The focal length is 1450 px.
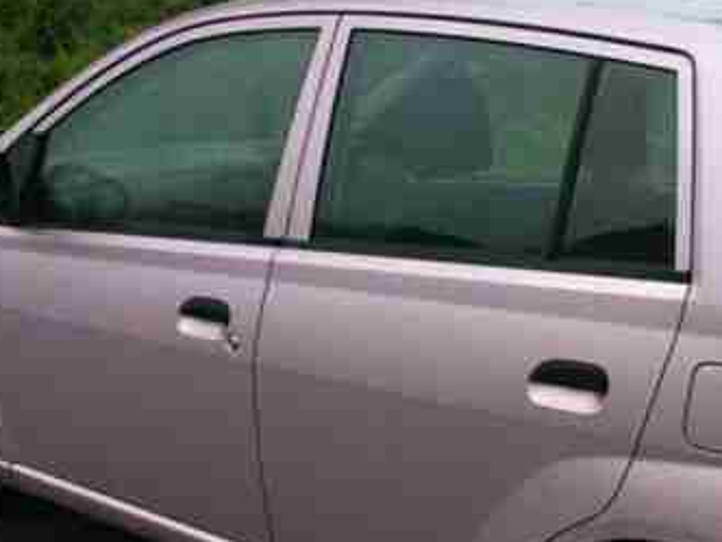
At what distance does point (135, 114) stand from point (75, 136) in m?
0.22

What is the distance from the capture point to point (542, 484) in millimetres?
2835

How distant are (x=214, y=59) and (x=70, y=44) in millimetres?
6699

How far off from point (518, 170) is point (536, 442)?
558 mm

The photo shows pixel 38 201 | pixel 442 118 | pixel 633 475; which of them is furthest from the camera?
pixel 38 201

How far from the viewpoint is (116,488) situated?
12.6 ft

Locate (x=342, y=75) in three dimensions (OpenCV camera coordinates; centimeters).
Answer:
(-4, -44, 333)

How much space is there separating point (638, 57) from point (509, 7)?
0.42 meters

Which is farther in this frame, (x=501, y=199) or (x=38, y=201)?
(x=38, y=201)

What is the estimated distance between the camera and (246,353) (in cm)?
335

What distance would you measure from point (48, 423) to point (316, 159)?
3.94 ft

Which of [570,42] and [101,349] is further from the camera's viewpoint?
[101,349]

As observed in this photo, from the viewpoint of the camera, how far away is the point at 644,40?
2799mm

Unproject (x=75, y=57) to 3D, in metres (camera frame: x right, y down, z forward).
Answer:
(-1.85, -1.38, 9.81)

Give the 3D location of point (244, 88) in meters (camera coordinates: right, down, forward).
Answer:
(-0.28, -0.44, 3.61)

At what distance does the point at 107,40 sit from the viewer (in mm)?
9900

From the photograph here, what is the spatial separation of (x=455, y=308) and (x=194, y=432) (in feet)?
2.89

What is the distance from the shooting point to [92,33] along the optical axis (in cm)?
1003

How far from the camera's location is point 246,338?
335 centimetres

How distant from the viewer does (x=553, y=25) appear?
298 cm

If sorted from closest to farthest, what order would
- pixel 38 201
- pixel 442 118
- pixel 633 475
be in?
pixel 633 475 → pixel 442 118 → pixel 38 201

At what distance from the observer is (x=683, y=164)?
2.67 metres
